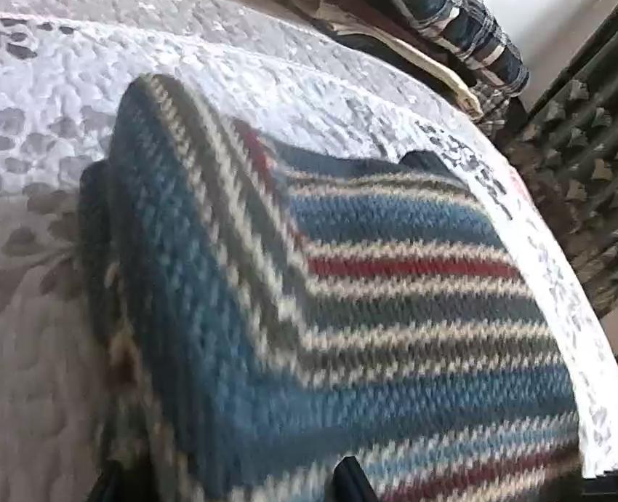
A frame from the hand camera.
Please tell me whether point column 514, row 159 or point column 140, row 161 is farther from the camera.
point column 514, row 159

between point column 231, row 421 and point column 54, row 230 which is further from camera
point column 54, row 230

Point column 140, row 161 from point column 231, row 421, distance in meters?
0.083

